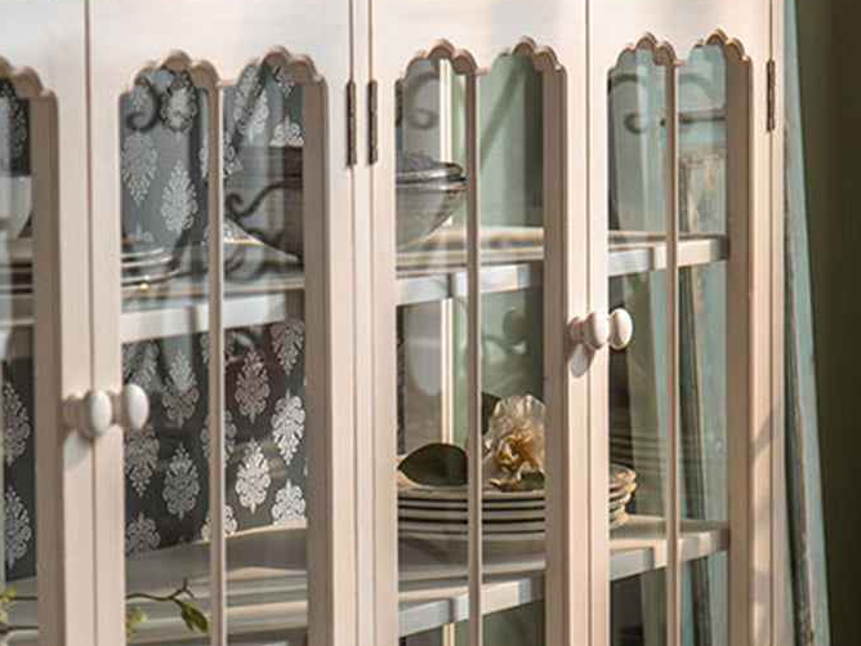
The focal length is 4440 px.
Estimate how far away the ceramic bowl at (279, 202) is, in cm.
357.2
